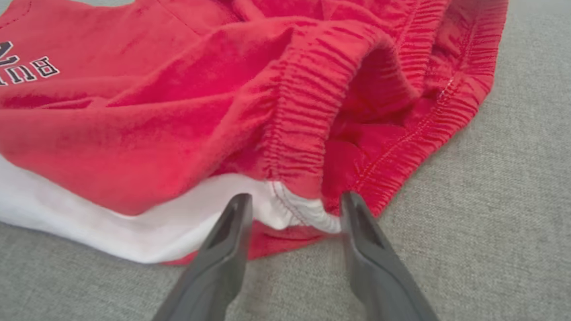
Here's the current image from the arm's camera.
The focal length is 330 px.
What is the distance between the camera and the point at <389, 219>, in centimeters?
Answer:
About 12.6 centimeters.
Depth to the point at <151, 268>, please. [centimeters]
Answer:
About 13.1 centimeters.
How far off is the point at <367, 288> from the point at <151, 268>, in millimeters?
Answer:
About 94 millimeters.
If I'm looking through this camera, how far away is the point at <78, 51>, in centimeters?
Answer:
About 21.2 centimeters.
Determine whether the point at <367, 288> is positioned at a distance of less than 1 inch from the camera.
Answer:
No.
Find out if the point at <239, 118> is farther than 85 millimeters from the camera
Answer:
Yes.
